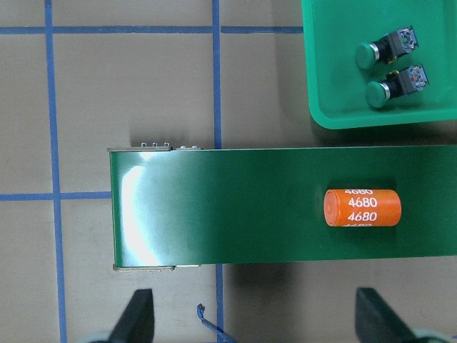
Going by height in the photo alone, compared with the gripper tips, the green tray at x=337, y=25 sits higher.
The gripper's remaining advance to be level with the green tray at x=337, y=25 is 35 centimetres.
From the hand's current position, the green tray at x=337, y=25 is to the right.
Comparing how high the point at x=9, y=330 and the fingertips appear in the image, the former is lower.
